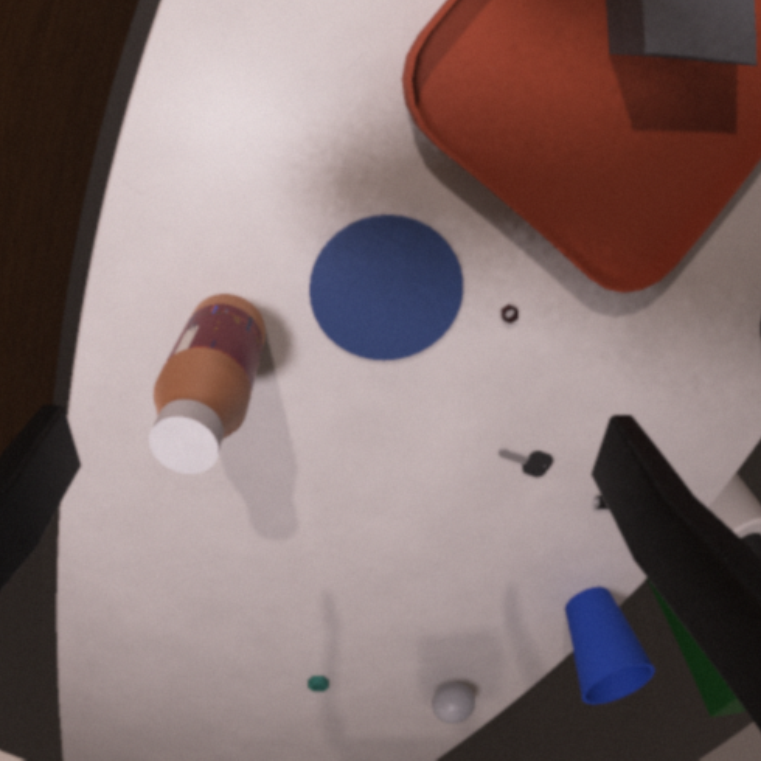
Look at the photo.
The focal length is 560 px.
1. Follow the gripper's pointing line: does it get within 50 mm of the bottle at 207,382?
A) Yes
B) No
B
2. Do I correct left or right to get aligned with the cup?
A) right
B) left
A
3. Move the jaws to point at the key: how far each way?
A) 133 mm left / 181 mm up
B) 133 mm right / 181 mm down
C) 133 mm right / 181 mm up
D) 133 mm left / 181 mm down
B
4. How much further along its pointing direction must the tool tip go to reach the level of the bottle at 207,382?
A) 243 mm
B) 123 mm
B
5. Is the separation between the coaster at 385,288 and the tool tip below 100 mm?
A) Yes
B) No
B
